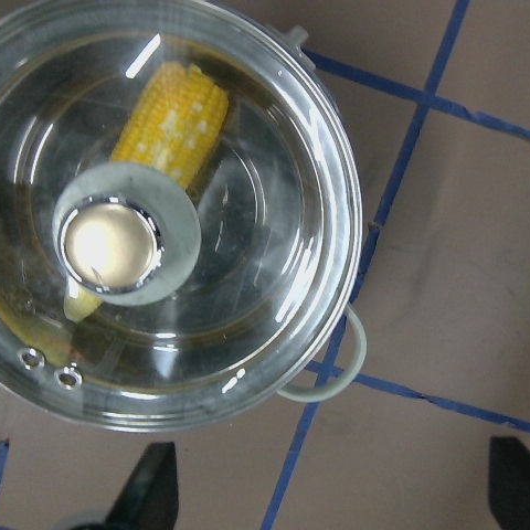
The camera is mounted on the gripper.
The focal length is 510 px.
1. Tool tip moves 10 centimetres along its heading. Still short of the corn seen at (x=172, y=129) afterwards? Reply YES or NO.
YES
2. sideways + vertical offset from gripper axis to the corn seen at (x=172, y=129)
left 8.1 centimetres; up 12.0 centimetres
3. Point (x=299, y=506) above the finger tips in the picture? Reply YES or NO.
NO
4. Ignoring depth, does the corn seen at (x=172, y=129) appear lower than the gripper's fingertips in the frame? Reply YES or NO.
NO
